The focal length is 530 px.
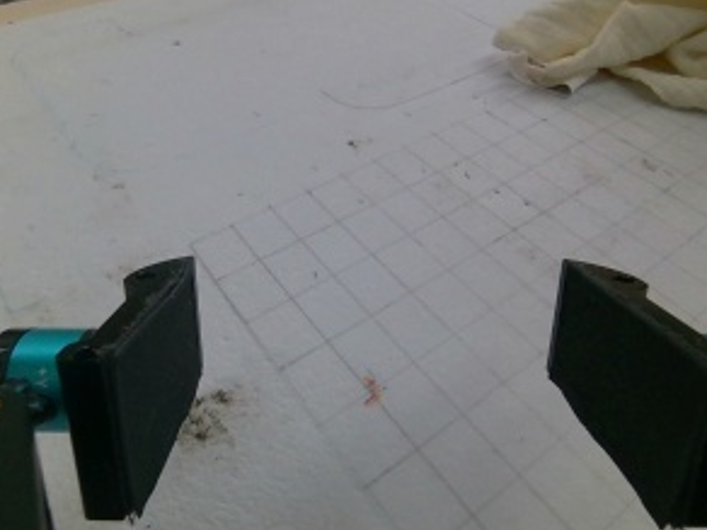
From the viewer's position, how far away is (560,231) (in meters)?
0.23

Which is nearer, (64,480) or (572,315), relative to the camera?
(572,315)

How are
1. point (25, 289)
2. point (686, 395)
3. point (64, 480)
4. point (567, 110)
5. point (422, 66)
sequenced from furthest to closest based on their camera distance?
1. point (422, 66)
2. point (567, 110)
3. point (25, 289)
4. point (64, 480)
5. point (686, 395)

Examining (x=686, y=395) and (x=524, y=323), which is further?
(x=524, y=323)

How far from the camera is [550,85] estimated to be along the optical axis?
31.0 cm

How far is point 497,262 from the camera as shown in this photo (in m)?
0.22

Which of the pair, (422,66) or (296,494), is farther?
(422,66)

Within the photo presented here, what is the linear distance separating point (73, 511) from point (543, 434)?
14.2 centimetres

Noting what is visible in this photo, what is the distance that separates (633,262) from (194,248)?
0.590ft

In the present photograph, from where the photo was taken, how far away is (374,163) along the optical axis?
25.7 cm

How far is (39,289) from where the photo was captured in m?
0.20

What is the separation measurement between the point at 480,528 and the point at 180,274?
0.370ft

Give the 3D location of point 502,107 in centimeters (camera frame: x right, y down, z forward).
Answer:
(8.2, -8.8, 29.7)

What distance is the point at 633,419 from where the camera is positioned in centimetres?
8.3

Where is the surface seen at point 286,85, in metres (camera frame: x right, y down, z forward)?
(-0.039, -0.104, 0.304)

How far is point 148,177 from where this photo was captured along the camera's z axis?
24.3cm

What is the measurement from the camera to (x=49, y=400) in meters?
0.07

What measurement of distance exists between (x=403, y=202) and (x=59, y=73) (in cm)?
22.5

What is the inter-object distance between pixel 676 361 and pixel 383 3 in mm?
374

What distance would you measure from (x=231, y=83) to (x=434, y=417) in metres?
0.23

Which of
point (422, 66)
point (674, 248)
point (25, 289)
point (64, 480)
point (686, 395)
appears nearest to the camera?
point (686, 395)

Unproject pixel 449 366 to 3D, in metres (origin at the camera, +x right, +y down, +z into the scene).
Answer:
(0.033, 0.035, 0.183)

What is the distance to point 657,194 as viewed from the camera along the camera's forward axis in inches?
9.91
